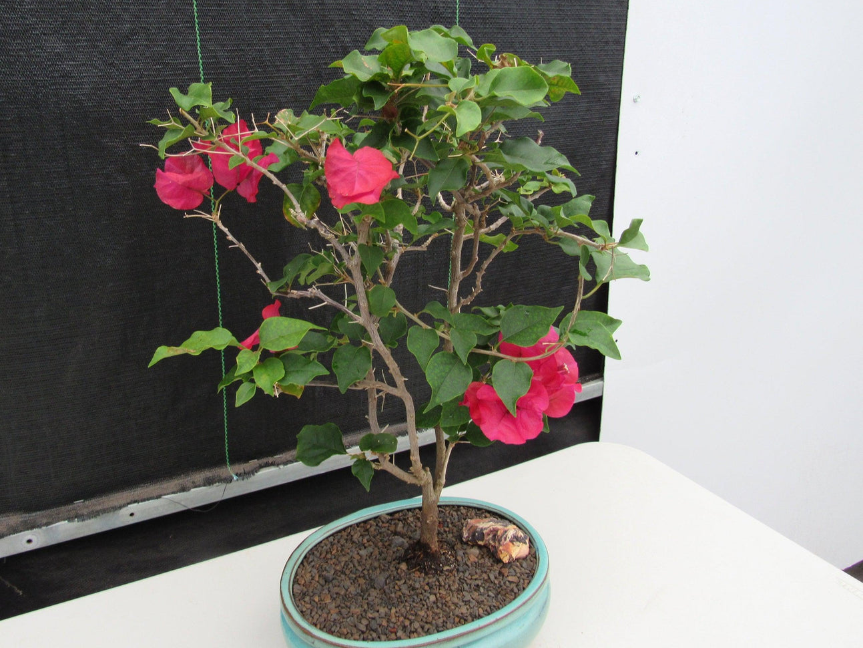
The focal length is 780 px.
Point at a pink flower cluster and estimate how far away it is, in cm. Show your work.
Position in the image: (199, 178)
Opposite edges: (156, 192), (271, 152)
Apparent size = sqrt((271 - 156)^2 + (192 - 152)^2) = 122 px
True size: about 9.2 cm
Depth = focal length * true size / apparent size = 780 * 9.2 / 122 = 58.8 cm
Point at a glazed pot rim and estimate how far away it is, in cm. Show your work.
Position in the image: (421, 640)
Opposite edges: (280, 594), (546, 564)
Apparent size = sqrt((546 - 280)^2 + (594 - 564)^2) = 268 px
True size: about 20.8 cm
Depth = focal length * true size / apparent size = 780 * 20.8 / 268 = 60.5 cm
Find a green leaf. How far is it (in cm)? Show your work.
Position in the image: (197, 343)
Opposite edges: (147, 365), (232, 334)
Apparent size = sqrt((232 - 147)^2 + (365 - 334)^2) = 90 px
True size: about 6.0 cm
Depth = focal length * true size / apparent size = 780 * 6.0 / 90 = 52.0 cm
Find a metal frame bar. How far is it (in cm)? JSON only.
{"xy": [180, 500], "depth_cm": 89.8}
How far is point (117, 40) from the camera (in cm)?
74.7
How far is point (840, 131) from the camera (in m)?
1.238
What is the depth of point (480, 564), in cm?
65.4
